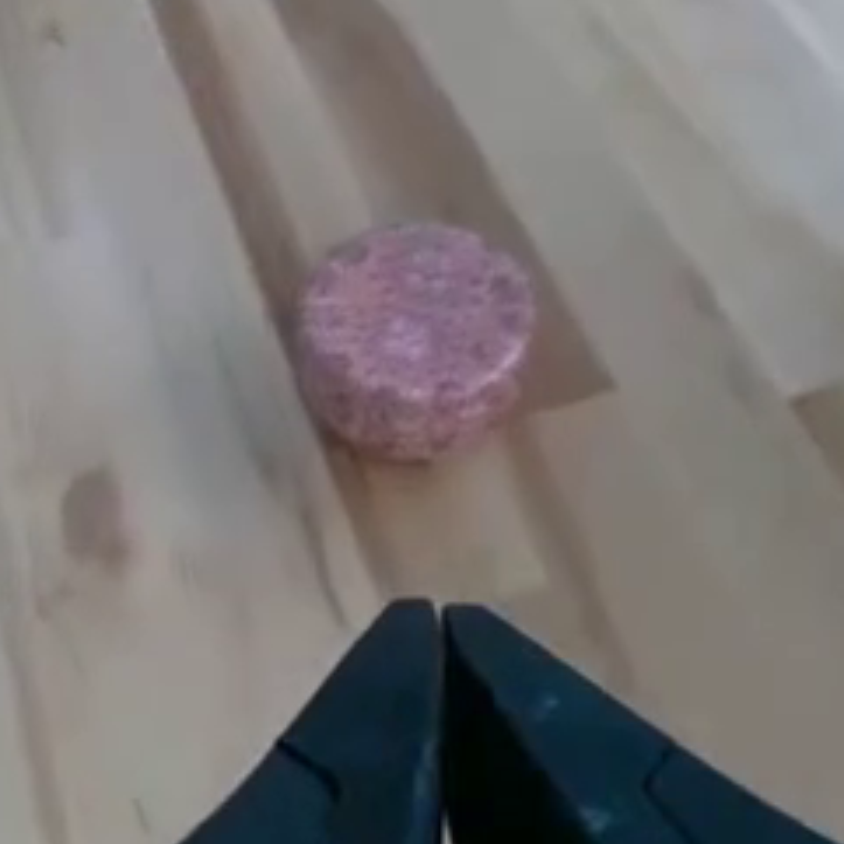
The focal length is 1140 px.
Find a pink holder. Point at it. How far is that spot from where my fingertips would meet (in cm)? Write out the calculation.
Where the fingertips would meet: pixel (452, 647), depth ≈ 10.9 cm
Pink holder: pixel (414, 341), depth ≈ 29.3 cm
Forward = object depth - fingertip depth = 29.3 - 10.9 = 18.4 cm
Right of the fingertips ≈ 0.8 cm
Down from the fingertips ≈ -4.7 cm
Straight-line distance = √(forward² + right² + down²) = √(18.4² + 0.8² + (-4.7)²) = 19.0 cm
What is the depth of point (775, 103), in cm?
39.8
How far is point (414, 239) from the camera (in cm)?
31.1
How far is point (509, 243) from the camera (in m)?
0.364
